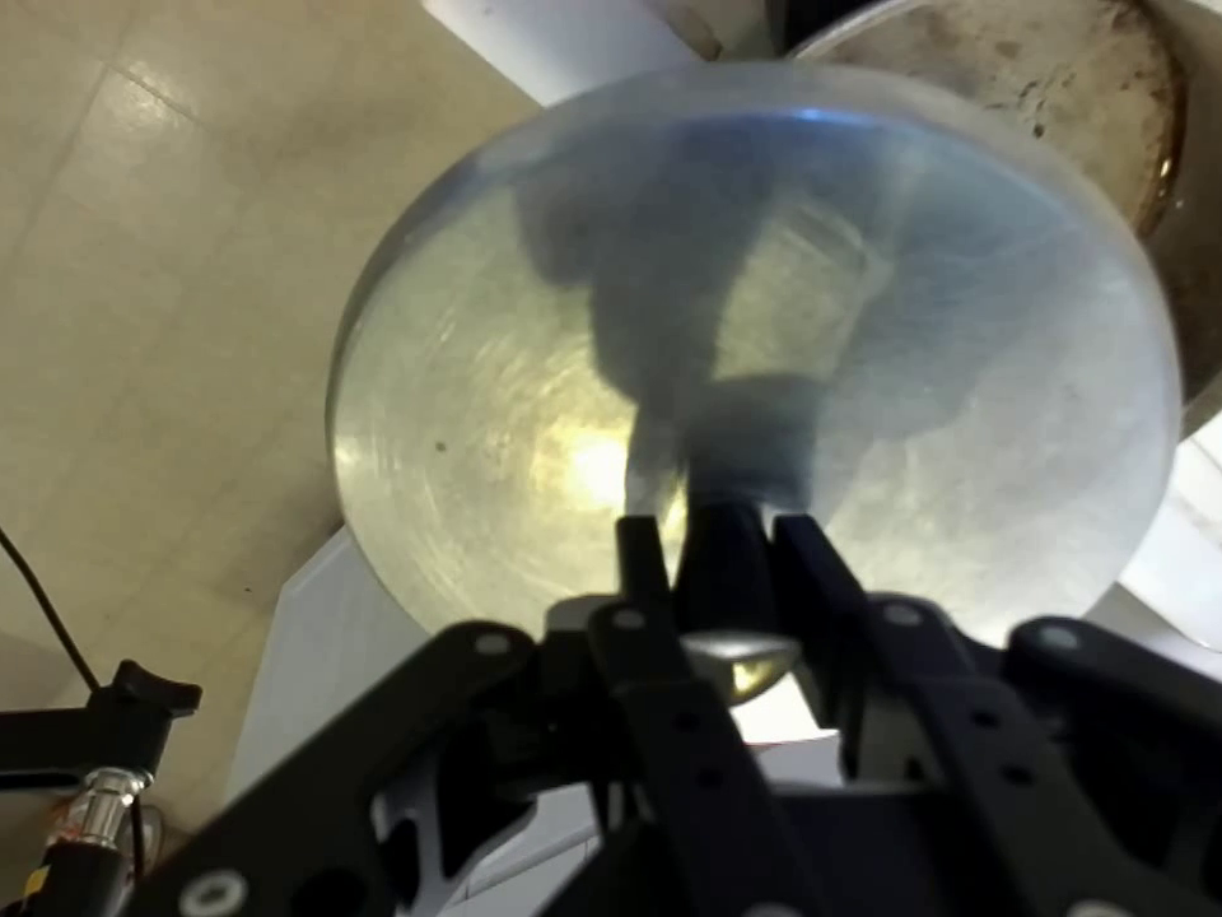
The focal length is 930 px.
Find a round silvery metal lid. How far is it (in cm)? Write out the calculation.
Location: (754, 288)
Opposite edges: (339, 342), (1175, 358)
Span in the image = sqrt((1175 - 339)^2 + (358 - 342)^2) = 836 px
True span ≈ 13.2 cm
Distance = focal length * true span / span in the image = 930 * 13.2 / 836 = 14.7 cm
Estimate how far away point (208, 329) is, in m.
1.392
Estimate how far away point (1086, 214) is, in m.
0.133
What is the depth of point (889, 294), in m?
0.140
